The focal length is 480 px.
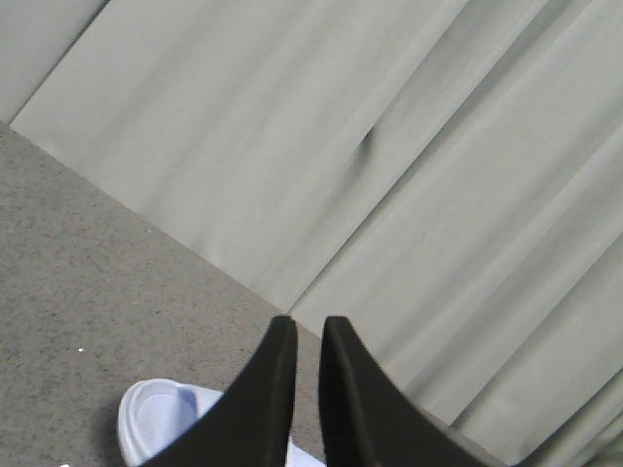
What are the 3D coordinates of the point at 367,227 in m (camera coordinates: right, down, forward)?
(0.081, 0.019, 0.699)

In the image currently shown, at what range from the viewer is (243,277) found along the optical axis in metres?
0.692

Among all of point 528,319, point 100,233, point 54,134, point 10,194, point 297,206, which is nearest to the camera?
point 10,194

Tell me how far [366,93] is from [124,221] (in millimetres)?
339

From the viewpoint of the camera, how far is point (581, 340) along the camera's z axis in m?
0.856

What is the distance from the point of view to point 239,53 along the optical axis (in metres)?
0.583

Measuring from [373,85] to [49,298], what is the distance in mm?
429

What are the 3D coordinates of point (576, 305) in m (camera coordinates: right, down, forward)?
(0.468, 0.163, 0.857)

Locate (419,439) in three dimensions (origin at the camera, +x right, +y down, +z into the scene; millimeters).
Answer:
(15, 32, 68)

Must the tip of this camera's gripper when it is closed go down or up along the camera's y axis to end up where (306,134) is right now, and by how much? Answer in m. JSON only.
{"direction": "up", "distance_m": 0.138}

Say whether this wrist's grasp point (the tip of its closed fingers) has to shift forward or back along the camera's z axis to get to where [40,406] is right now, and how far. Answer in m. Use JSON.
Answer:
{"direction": "forward", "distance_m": 0.191}

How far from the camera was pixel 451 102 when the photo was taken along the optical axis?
640 millimetres

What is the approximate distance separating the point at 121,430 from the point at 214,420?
279mm

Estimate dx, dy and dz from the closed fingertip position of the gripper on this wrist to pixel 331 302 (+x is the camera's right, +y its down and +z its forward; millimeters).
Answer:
(30, 101, 613)

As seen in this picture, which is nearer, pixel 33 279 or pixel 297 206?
pixel 33 279

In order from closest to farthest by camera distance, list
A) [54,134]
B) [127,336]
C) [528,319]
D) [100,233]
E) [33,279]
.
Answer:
[33,279] → [127,336] → [100,233] → [54,134] → [528,319]

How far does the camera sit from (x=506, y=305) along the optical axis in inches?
31.95

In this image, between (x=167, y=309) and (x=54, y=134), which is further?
(x=54, y=134)

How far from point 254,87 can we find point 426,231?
13.44 inches

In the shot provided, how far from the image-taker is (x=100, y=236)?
1.702 ft

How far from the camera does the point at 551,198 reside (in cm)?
72.6

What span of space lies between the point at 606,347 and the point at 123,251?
0.840 m

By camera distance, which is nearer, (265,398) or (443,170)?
(265,398)

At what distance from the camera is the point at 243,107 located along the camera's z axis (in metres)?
0.632

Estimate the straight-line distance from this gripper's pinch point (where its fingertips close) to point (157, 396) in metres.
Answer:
0.286

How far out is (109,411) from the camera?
34.4 centimetres

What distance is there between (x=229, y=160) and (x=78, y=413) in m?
0.389
